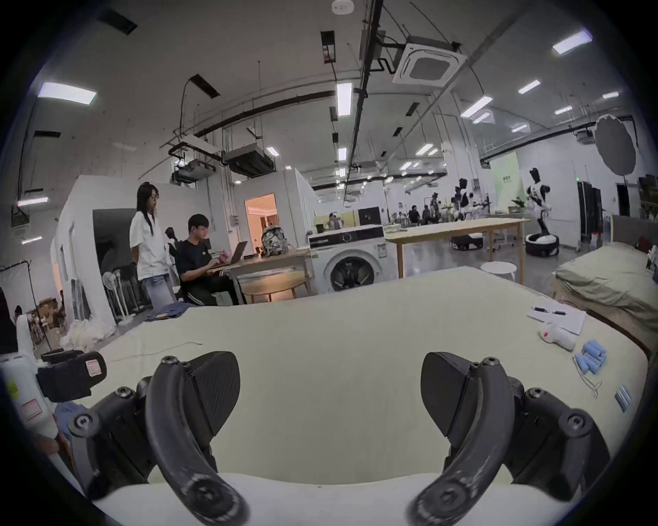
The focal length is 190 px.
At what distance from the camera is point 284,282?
189.4cm

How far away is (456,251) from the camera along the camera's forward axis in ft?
13.07

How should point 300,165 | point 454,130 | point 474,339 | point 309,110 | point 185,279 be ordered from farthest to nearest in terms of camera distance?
point 300,165
point 309,110
point 454,130
point 185,279
point 474,339

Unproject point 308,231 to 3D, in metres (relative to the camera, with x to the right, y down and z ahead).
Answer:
(-0.689, -1.067, 6.530)

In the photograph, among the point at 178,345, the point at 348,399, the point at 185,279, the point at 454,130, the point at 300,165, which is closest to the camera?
the point at 348,399

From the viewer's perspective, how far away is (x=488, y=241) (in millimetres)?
3408

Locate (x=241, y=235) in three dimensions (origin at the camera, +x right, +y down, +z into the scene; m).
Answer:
(-3.103, -0.990, 6.406)

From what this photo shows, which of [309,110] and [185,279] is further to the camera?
[309,110]

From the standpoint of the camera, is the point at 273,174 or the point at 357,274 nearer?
the point at 357,274

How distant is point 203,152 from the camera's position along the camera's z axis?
13.108ft

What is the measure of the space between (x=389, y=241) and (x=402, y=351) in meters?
1.13

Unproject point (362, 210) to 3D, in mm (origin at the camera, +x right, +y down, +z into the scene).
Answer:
(1400, -2194, 7800)

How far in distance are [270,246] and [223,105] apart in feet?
16.56

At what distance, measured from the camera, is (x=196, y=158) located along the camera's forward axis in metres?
4.41

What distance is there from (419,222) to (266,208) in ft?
19.23

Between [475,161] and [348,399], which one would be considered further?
[475,161]

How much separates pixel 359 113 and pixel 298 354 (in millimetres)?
5267

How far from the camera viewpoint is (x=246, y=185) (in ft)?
20.11

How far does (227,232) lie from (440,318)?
250.31 inches

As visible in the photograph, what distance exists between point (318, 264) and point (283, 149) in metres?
8.00

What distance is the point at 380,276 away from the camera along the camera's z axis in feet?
4.99

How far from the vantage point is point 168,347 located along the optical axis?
0.56 metres

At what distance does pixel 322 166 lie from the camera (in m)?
7.94
